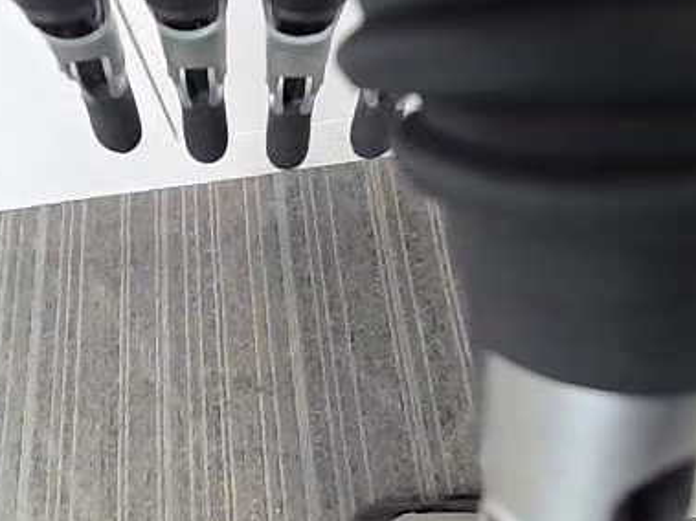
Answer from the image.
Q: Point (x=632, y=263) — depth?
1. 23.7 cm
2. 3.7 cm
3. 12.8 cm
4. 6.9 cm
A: 4
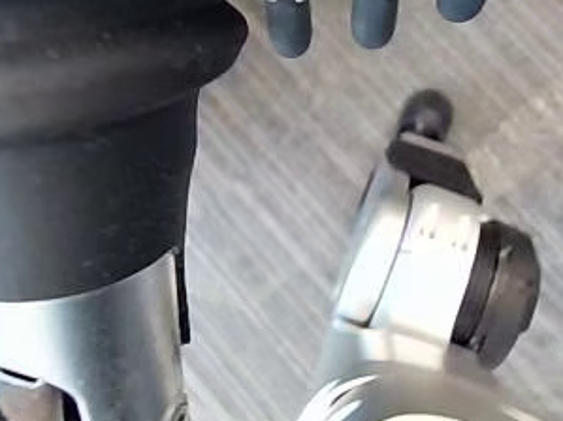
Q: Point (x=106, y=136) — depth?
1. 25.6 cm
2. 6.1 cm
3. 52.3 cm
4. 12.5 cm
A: 2
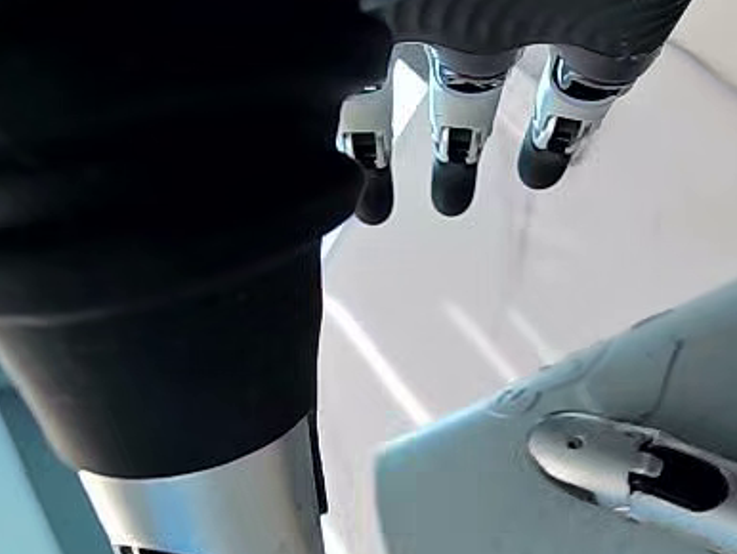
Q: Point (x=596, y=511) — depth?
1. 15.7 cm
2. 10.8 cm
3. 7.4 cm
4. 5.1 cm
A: 2
